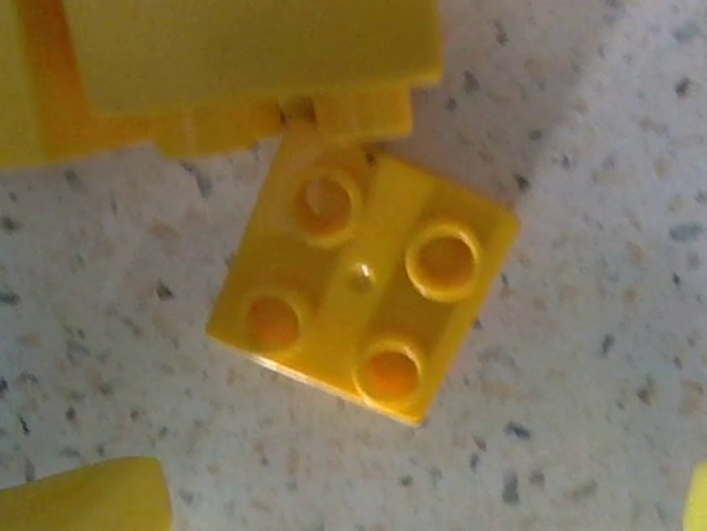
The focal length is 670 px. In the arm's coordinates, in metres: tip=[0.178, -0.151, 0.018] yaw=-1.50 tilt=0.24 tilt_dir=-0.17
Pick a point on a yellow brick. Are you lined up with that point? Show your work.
Yellow brick: at (368, 289)
Spot straight below the gripper: (422, 459)
Error right in the image ≈ -0.008 m
Error up in the image ≈ 0.031 m
Image right, in the arm's axes = (cos(yaw), sin(yaw)) = (cos(-1.50), sin(-1.50)) = (0.071, -0.997)
Image up, in the arm's axes = (-sin(yaw), cos(yaw)) = (0.997, 0.071)
Move = error right · image right + error up · image up = -0.008 · (0.071, -0.997) + 0.031 · (0.997, 0.071) = (0.030, 0.010) m
Target = tip + move = (0.178, -0.151) + (0.030, 0.010) = (0.208, -0.141) m
Distance to move = √(0.030² + 0.010²) = 0.032 m
Lined up (within 0.02 m)? 0.032 ≥ 0.02, so no
